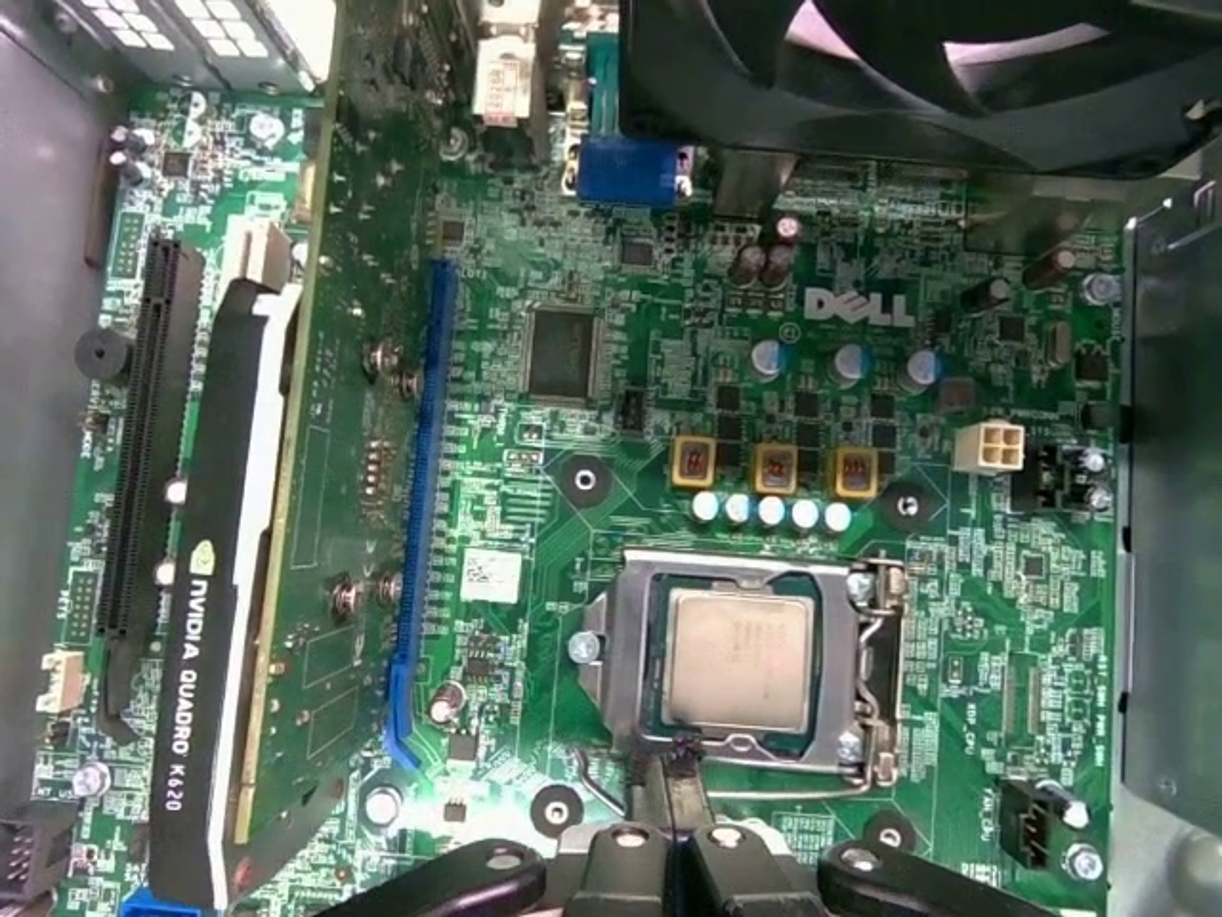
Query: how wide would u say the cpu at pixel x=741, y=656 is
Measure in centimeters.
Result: 3.2 centimeters
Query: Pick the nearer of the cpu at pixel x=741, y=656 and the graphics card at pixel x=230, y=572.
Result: the graphics card
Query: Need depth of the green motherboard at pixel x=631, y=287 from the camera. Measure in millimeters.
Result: 181 millimeters
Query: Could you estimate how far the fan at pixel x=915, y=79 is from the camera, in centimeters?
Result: 12.1 centimeters
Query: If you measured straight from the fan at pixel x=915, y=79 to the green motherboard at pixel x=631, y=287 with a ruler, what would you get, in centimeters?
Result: 7.7 centimeters
